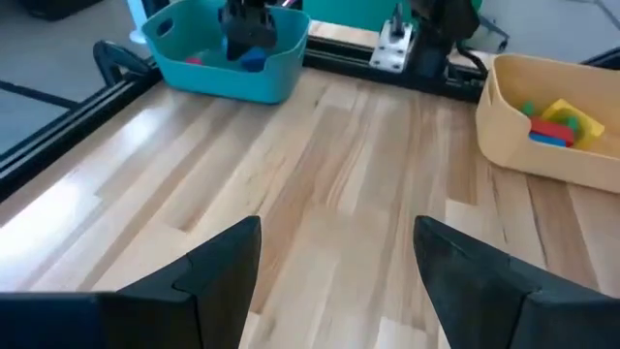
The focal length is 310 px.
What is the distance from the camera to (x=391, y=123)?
415 mm

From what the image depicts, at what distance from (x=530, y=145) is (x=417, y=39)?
0.21 meters

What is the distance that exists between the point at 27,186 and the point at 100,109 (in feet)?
0.39

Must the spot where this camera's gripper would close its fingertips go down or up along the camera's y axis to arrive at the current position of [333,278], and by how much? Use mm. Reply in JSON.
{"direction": "down", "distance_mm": 66}

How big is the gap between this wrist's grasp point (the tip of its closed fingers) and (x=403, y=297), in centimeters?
17.9

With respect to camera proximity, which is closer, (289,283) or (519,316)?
(519,316)

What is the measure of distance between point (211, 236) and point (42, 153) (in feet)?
0.70

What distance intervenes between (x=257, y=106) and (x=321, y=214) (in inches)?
7.80

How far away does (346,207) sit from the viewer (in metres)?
0.32

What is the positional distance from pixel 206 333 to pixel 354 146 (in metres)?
0.33

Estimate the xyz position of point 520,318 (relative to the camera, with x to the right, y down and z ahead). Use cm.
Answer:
(4.1, 2.7, 6.0)

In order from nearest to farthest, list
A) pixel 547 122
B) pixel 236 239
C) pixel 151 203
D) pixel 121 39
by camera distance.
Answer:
1. pixel 236 239
2. pixel 151 203
3. pixel 547 122
4. pixel 121 39

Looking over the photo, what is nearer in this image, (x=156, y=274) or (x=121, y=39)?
(x=156, y=274)

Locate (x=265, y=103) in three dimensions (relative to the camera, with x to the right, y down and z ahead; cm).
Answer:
(-6.3, -10.1, 42.7)

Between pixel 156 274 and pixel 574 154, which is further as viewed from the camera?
pixel 574 154

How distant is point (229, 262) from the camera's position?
7.4 cm

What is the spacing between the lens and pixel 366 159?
366mm

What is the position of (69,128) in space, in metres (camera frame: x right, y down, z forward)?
(-0.277, -0.056, 0.355)

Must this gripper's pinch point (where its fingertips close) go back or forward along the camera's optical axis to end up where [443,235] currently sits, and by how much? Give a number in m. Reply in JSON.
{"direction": "back", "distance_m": 0.020}

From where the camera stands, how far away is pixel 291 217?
30.5cm

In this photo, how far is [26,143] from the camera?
33.3 cm

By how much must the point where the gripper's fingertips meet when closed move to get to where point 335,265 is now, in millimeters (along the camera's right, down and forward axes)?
(10, 57, 164)

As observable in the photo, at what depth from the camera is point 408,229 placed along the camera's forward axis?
302 mm

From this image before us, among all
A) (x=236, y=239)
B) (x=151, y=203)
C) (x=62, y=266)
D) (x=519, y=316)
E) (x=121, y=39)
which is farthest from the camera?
(x=121, y=39)

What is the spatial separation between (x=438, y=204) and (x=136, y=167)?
1.069 feet

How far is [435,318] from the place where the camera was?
245 millimetres

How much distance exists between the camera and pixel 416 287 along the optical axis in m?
0.26
